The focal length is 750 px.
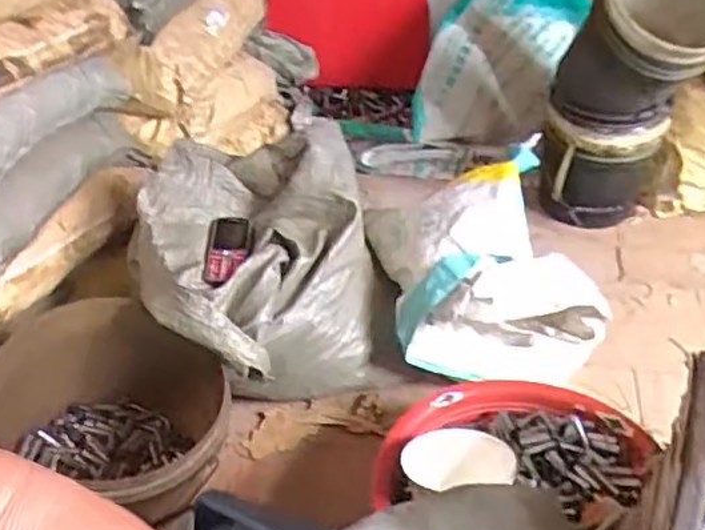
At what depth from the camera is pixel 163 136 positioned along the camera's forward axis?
1.30 m

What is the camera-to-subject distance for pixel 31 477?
37.8 cm

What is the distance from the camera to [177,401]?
0.96m

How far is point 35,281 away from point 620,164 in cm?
105.1

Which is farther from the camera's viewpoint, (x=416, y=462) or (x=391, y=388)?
(x=391, y=388)

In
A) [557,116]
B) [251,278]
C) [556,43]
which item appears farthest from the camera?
[556,43]

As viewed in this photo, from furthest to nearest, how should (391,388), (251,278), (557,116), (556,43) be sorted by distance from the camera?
(556,43) → (557,116) → (391,388) → (251,278)

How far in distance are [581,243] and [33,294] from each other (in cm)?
103.3

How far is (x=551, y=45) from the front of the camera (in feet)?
5.25

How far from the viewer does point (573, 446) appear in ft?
3.09

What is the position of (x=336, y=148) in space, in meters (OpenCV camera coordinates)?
(-0.022, -0.162, 1.034)

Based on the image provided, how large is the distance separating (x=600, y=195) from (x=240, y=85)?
742mm

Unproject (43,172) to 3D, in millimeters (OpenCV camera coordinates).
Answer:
(-438, -131, 1041)

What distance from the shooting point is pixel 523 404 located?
101.0cm

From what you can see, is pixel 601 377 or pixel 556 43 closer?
pixel 601 377

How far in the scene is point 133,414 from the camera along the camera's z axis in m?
0.99

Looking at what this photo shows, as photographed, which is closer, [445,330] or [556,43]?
[445,330]

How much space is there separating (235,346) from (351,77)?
3.905 ft

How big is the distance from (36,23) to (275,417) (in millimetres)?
628

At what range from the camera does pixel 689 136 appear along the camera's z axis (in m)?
1.46

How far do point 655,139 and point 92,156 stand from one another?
0.99 m

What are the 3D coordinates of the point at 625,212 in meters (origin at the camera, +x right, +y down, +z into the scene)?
(0.548, -0.106, 1.512)

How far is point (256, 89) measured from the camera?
1477 mm
